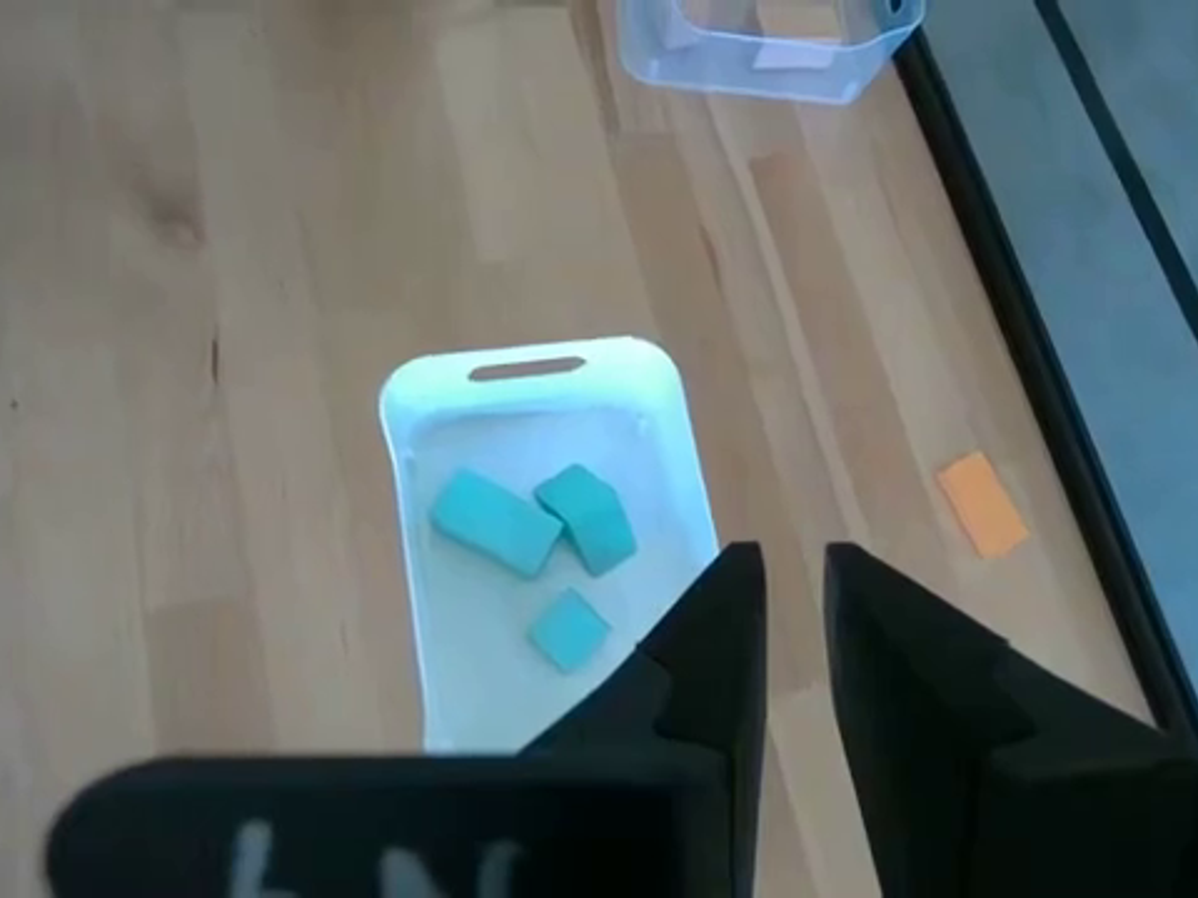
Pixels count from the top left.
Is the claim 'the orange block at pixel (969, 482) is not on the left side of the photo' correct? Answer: yes
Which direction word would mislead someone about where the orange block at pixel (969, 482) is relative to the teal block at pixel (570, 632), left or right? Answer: left
